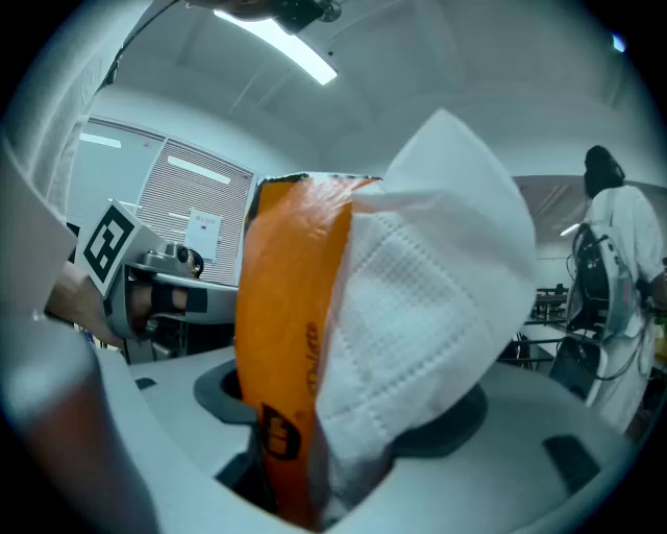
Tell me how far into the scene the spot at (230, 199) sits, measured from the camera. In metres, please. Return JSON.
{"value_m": 1.461}
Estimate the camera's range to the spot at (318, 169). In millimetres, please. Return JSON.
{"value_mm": 2458}
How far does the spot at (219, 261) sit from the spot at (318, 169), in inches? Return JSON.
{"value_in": 84.4}
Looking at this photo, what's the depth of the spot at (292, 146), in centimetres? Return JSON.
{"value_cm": 205.8}
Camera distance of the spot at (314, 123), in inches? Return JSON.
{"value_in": 78.3}
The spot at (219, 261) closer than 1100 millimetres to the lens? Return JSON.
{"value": false}
